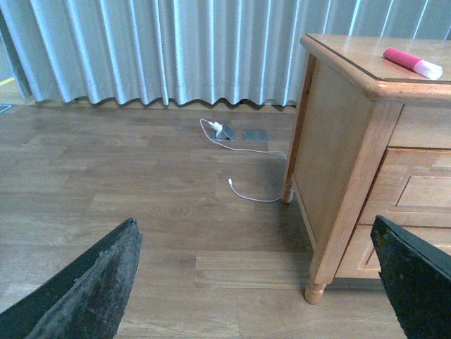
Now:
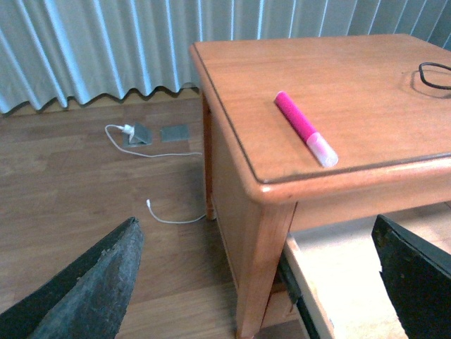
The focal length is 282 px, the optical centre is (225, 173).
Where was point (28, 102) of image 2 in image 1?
[139, 99]
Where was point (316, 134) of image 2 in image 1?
[422, 61]
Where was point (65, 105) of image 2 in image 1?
[166, 103]
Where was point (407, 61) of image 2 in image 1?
out of view
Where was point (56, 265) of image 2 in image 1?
[151, 211]
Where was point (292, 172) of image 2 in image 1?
[403, 77]
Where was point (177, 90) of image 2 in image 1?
[260, 103]
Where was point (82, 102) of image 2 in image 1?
[180, 102]
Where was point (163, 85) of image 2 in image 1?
[249, 98]
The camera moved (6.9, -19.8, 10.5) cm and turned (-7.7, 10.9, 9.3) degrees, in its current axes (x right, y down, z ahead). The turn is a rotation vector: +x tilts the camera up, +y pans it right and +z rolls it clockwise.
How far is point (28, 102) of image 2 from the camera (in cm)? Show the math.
In image 1: (139, 99)
Lens distortion: small
With the camera's turn undone = (139, 99) rotated by (7.7, -10.9, -9.3) degrees = (54, 70)
Disparity in y = 70 − 102 = -32 px
Pixels from centre = 70 − 173 = -103 px
Depth = (focal length × move down − pixels from centre × move ahead) / disparity = (282 × (-19.8) − (-103) × 10.5) / (-32) = (-5583.6 − (-1081.5)) / (-32) = -4502.1 / (-32) = 140.7 cm
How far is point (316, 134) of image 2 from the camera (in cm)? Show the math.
In image 1: (422, 61)
Lens distortion: small
With the camera's turn undone = (422, 61) rotated by (7.7, -10.9, -9.3) degrees = (339, 3)
Disparity in y = 3 − 134 = -131 px
Pixels from centre = 3 − 173 = -170 px
Depth = (focal length × move down − pixels from centre × move ahead) / disparity = (282 × (-19.8) − (-170) × 10.5) / (-131) = (-5583.6 − (-1785)) / (-131) = -3798.6 / (-131) = 29.0 cm
